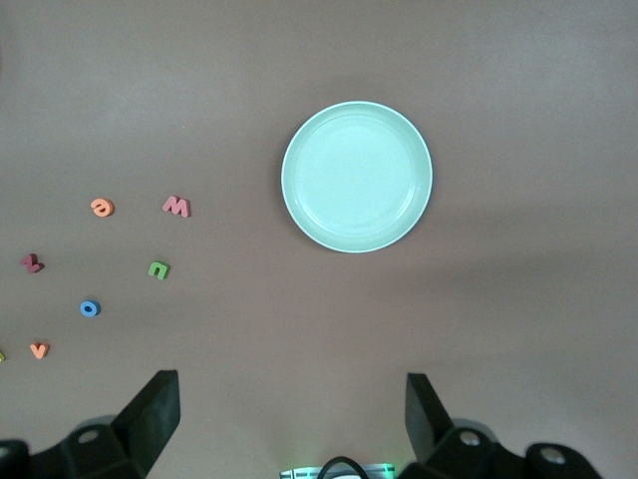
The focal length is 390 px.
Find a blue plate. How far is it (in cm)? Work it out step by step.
Pixel: (357, 165)
Endpoints: (303, 230), (410, 123)
Span in the image = sqrt((410 - 303)^2 + (230 - 123)^2) = 151 px
Real span ≈ 19.8 cm
Depth = focal length * real span / span in the image = 390 * 19.8 / 151 = 51.1 cm
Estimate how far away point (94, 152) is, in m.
0.526
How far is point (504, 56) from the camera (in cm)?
49.3
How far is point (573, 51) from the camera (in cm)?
49.1
